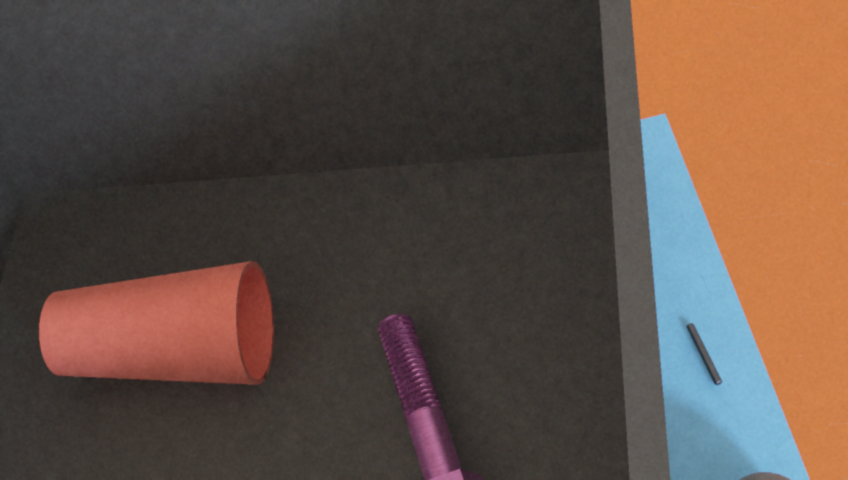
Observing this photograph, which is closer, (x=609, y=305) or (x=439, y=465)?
(x=439, y=465)

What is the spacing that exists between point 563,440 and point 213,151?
278mm

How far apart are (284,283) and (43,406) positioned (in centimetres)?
15.3

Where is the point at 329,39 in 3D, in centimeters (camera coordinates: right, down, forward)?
(-5.1, -10.7, 63.4)

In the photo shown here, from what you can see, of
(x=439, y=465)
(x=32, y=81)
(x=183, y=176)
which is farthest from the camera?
(x=183, y=176)

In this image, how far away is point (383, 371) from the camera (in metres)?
0.65

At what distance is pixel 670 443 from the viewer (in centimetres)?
60.2

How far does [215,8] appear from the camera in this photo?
0.62m

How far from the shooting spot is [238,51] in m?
0.64

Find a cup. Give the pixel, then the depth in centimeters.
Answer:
(164, 327), 61.8 centimeters

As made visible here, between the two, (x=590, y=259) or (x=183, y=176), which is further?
(x=183, y=176)

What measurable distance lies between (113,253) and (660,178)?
13.15 inches

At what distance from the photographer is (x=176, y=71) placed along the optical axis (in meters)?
0.66

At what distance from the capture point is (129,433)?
0.66 meters

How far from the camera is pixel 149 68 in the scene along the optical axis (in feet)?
2.16

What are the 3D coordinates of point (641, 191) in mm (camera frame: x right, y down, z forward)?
(78, -17, 424)

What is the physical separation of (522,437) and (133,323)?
21.3cm

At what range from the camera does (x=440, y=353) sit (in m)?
0.65
